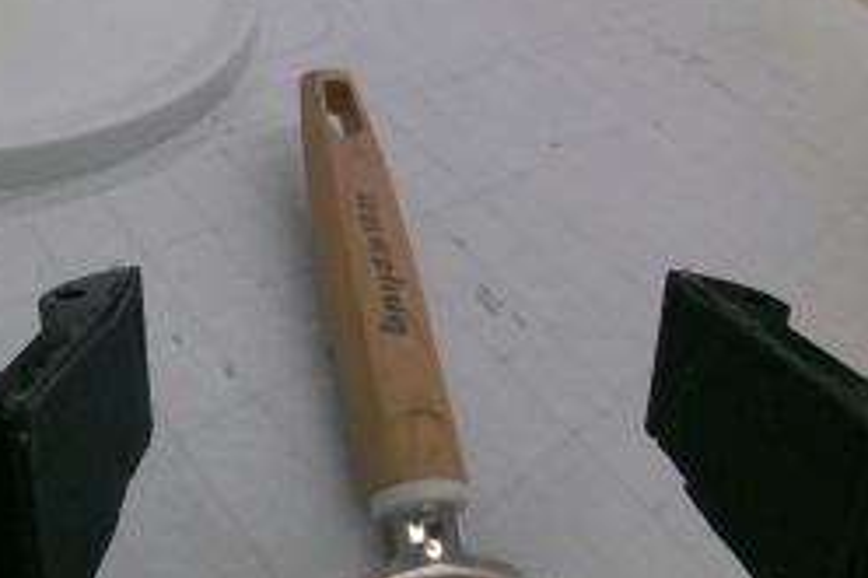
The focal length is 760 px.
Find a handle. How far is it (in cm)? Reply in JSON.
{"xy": [404, 439], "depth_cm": 14.9}
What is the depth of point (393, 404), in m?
0.152
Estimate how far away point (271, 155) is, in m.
0.222
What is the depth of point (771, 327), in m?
0.084
